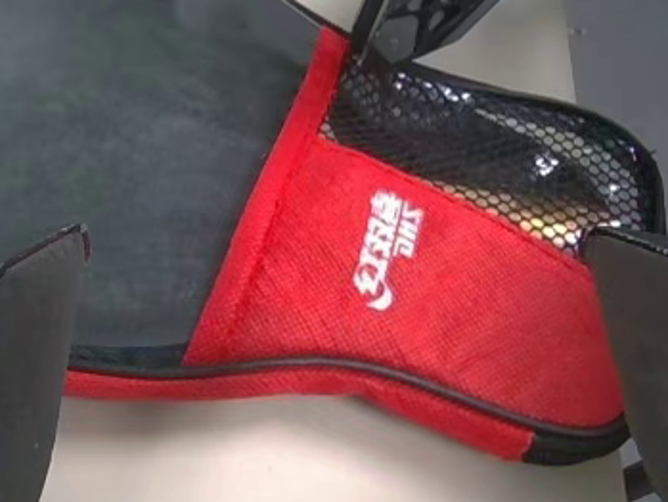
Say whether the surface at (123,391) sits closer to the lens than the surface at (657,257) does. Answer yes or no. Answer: No
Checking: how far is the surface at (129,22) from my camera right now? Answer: 24.4 centimetres
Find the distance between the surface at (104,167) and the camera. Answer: 21.0 centimetres
